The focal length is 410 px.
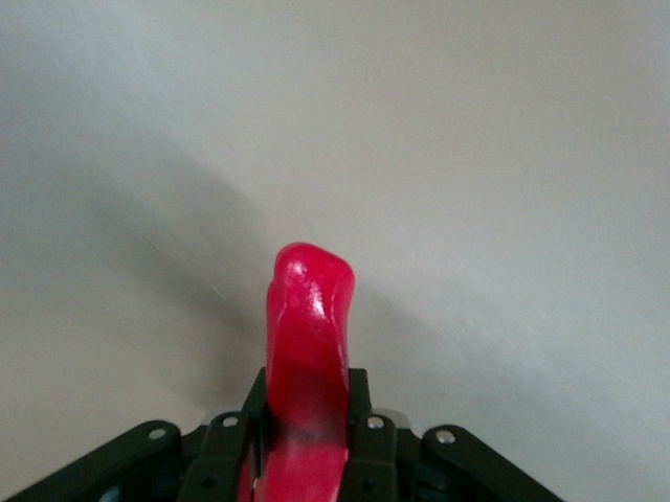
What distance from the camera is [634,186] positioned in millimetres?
241

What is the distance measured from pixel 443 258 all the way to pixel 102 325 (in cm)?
19.5

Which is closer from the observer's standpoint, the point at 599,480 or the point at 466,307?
the point at 466,307

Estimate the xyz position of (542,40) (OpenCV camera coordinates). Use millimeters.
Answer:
(115, -121, 226)

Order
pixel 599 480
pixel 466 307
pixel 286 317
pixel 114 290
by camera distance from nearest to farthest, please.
pixel 286 317, pixel 114 290, pixel 466 307, pixel 599 480

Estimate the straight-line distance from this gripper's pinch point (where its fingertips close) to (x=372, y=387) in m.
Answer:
0.084

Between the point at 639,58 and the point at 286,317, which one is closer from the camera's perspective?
the point at 286,317

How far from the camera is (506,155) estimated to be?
23.2cm

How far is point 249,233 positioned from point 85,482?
14.8cm

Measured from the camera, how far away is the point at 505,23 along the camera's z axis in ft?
0.732

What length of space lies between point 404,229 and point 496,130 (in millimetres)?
77

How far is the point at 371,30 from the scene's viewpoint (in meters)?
0.217

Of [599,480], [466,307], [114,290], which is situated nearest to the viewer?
[114,290]

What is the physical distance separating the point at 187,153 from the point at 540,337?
23.2cm

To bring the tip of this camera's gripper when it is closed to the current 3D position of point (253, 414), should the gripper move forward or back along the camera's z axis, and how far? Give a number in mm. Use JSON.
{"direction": "back", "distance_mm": 38}

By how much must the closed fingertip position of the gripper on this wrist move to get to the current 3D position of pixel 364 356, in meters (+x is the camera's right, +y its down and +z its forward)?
(0.026, -0.003, 0.074)

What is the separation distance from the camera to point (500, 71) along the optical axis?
0.226 m

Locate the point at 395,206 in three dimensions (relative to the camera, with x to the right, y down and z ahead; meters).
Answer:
(0.032, -0.028, 0.230)

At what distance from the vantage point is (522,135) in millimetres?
232

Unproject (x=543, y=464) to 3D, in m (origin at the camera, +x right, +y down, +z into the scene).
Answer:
(0.131, 0.134, 0.257)

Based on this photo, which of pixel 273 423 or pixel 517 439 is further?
pixel 517 439

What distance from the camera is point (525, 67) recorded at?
0.744 feet

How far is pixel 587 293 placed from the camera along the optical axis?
24.6 cm

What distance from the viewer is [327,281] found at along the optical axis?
4.96 inches

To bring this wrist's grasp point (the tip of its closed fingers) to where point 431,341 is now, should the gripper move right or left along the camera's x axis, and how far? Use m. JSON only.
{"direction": "right", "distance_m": 0.066}

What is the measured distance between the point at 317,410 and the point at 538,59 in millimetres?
223

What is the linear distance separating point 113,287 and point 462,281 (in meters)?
0.197
